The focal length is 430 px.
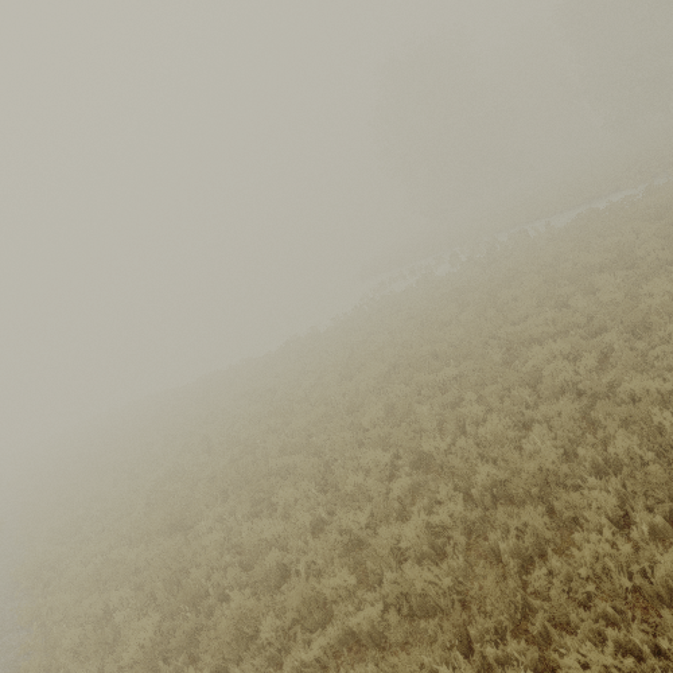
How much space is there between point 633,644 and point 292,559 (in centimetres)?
507

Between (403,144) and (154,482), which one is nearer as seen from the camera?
(154,482)

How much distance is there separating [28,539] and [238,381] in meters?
11.2

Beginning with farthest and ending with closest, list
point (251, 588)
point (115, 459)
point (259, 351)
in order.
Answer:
1. point (259, 351)
2. point (115, 459)
3. point (251, 588)

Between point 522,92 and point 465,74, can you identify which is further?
point 522,92

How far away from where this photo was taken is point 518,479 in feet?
21.5

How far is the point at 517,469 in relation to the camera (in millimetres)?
7225

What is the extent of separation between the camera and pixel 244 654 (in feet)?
21.1

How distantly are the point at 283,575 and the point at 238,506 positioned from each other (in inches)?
107

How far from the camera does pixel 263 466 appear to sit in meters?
11.3

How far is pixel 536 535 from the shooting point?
20.3ft

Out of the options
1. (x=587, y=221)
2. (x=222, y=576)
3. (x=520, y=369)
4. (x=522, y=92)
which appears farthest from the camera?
(x=522, y=92)

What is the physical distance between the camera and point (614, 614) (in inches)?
191

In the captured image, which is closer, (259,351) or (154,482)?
(154,482)

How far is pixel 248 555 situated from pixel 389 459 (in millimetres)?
3354

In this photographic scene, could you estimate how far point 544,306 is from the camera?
1328cm

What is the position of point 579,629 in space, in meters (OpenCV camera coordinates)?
(2.47, 2.99, 4.94)

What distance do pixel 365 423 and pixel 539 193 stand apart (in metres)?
34.3

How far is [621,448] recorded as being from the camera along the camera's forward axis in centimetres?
633

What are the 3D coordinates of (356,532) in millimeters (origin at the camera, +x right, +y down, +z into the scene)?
(287, 3293, 7678)
